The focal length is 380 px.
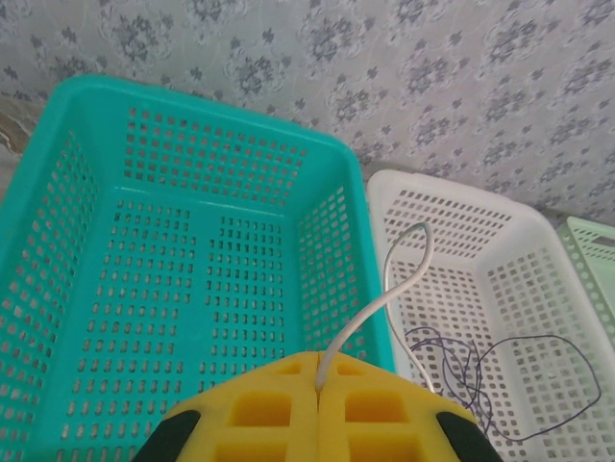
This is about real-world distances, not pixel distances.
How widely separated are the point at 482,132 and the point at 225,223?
0.346 meters

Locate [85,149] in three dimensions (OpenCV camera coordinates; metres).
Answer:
(-0.186, -0.067, 0.305)

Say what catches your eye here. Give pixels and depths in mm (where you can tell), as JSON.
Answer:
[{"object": "whitish cable", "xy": [374, 308]}, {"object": "teal basket", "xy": [203, 108], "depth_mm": 327}]

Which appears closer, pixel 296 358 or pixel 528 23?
pixel 296 358

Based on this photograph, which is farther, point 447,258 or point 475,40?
point 447,258

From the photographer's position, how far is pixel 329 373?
77 mm

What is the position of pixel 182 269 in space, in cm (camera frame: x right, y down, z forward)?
(-12.3, 3.5, 35.5)

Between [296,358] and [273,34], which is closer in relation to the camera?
[296,358]

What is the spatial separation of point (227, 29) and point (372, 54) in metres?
0.146

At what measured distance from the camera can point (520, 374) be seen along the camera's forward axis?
433mm

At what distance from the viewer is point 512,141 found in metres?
0.503

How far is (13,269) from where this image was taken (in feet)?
0.718

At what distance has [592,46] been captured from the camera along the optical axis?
392mm

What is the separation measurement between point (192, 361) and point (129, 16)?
0.312 metres

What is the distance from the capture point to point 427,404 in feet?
0.214

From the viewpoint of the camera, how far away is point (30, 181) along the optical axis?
0.236 metres

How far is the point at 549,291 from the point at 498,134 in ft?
0.679

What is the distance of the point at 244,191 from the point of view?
1.320 ft
